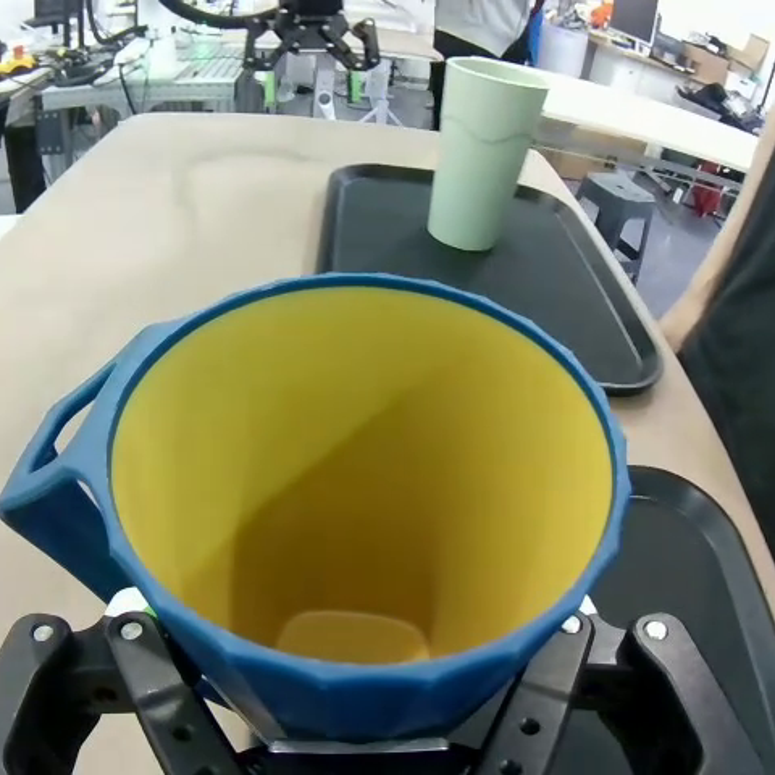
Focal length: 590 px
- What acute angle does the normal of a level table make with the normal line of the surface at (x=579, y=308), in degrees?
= 1
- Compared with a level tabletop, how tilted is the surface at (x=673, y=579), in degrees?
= 1
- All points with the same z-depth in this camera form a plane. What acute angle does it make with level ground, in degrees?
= 49
